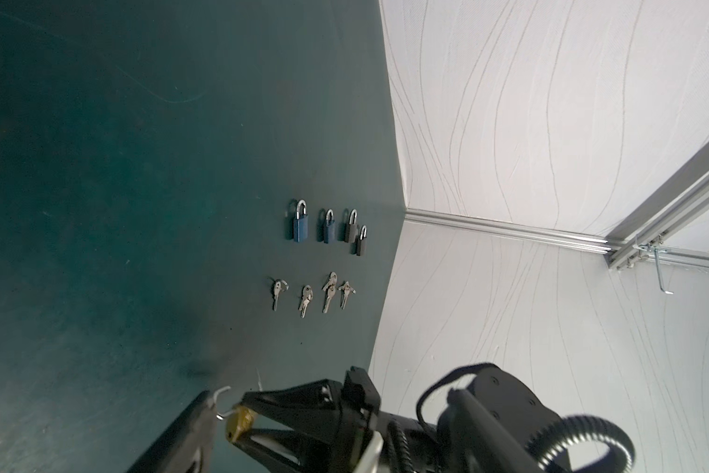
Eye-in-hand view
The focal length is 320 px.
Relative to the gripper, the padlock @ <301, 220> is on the left.
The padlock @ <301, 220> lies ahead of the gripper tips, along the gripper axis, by 0.254 m.
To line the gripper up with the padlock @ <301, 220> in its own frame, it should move 0.029 m left and 0.060 m down.
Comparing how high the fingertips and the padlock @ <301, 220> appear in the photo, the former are lower.
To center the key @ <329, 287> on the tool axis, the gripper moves 0.002 m right and 0.200 m down.
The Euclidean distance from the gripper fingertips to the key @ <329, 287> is 0.387 m.
